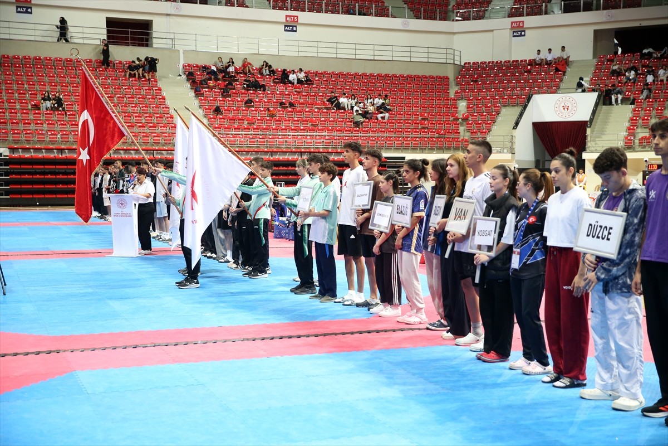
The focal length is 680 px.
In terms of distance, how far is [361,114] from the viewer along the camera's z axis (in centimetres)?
3181

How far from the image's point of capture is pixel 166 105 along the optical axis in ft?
94.6

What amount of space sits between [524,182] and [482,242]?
64 cm

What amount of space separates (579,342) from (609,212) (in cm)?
118

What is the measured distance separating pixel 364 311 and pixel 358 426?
3850mm

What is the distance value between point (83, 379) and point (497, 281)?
3537 millimetres

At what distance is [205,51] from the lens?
3291 centimetres

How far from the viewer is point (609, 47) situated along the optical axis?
116 feet

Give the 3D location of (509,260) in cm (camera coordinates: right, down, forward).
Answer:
(150, 32, 582)

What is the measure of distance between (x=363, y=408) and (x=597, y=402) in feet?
5.69

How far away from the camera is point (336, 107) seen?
105 feet

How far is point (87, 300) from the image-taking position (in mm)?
8906

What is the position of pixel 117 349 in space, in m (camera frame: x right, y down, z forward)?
(-2.03, 1.19, 6.39)

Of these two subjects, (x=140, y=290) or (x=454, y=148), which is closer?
(x=140, y=290)

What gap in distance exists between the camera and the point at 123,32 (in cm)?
3425

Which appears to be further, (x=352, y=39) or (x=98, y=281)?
(x=352, y=39)

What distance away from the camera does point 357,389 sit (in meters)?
5.28

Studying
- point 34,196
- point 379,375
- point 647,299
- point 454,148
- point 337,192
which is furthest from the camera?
point 454,148

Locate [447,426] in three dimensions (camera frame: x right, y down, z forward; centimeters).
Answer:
(74, 134, 448)

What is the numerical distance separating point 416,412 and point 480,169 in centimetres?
265

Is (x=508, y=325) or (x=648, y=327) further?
(x=508, y=325)

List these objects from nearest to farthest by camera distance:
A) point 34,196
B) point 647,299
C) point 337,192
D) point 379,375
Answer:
point 647,299 < point 379,375 < point 337,192 < point 34,196

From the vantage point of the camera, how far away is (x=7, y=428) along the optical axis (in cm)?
435
